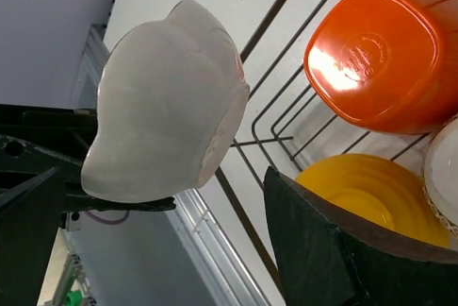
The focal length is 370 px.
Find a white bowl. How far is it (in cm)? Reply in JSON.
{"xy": [173, 90], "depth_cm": 14.1}
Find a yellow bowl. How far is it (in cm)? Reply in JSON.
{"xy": [368, 186], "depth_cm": 27.0}
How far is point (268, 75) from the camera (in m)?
0.43
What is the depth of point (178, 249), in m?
0.60
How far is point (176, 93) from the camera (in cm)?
14.1
